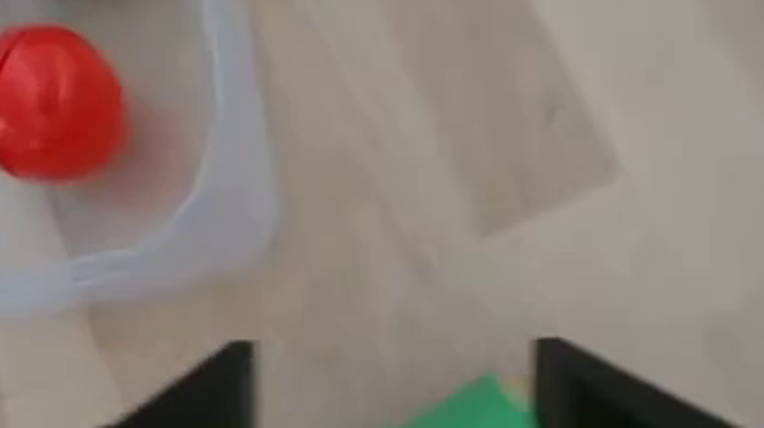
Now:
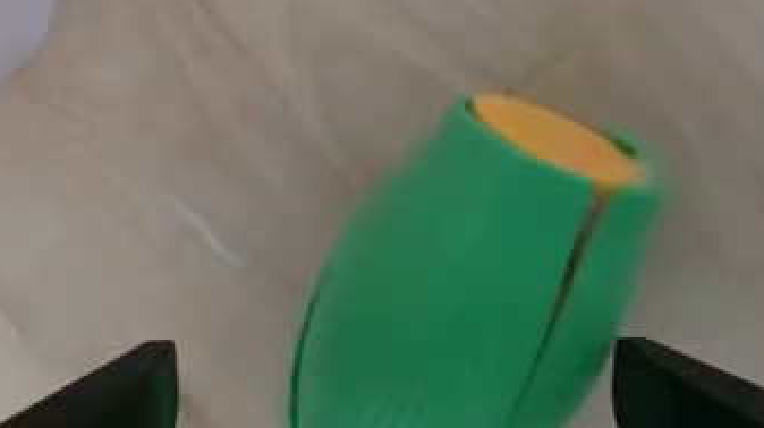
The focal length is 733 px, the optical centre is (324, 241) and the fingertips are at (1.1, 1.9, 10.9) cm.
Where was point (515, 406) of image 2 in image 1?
out of view
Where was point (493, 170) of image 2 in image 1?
[496, 413]
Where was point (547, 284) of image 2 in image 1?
out of view
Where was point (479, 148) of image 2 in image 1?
[491, 402]
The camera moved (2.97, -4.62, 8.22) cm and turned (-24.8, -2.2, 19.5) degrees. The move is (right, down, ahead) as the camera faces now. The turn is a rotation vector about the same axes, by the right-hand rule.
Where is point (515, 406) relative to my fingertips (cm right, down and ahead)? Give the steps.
Match in image 1: out of view, so can't triangulate
Depth by eye ~ 11.0 cm
Right of the camera = (x - centre x) * depth / focal length = (515 - 324) * 11.0 / 733 = 2.9 cm
Down from the camera = (y - centre y) * depth / focal length = (406 - 241) * 11.0 / 733 = 2.5 cm
Offset = (right, down, depth) - fingertips = (2.9, 2.5, 11.0) - (1.1, 1.9, 10.9) = (1.8, 0.6, 0.1) cm
Between the fingers? yes
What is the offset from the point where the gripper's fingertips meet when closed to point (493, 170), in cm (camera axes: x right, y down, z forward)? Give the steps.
Match in image 1: (496, 413)
Lens distortion: small
Corrected for the turn = (496, 413) rotated by (24.8, 2.2, -19.5) degrees = (522, 22)
Shift in y = 22 - 170 = -148 px
Pixels from centre = 22 - 241 = -219 px
Depth = (focal length * move down - pixels from centre * move ahead) / shift = (733 * (-4.62) - (-219) * 8.22) / (-148) = (-3386.46 - (-1800.18)) / (-148) = -1586.28 / (-148) = 10.7 cm
Right of the camera = (x - centre x) * depth / focal length = (493 - 324) * 10.7 / 733 = 2.5 cm
Down from the camera = (y - centre y) * depth / focal length = (170 - 241) * 10.7 / 733 = -1.0 cm
Offset = (right, down, depth) - fingertips = (2.5, -1.0, 10.7) - (1.1, 1.9, 10.9) = (1.4, -2.9, -0.2) cm
Between the fingers? no
